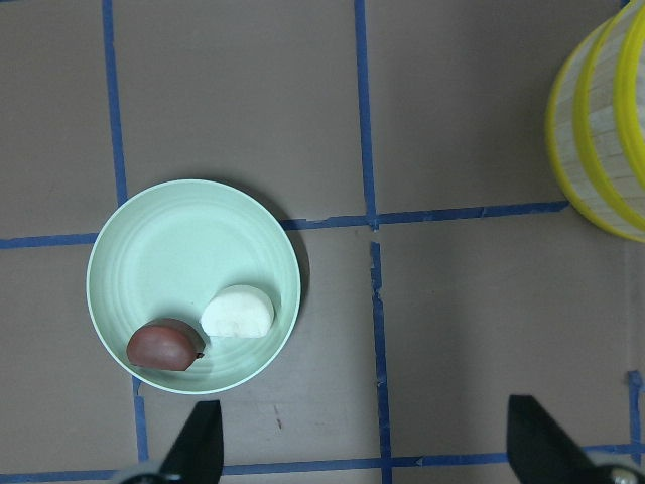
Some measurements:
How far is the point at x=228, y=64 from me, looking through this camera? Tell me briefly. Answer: Relative to the camera, the point at x=228, y=64 sits at a depth of 445 mm.
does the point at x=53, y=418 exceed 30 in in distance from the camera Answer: No
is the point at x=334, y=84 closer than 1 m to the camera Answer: Yes
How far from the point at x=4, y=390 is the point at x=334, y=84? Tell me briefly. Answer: Going straight from the point at x=334, y=84 to the point at x=4, y=390 covers 449 mm.
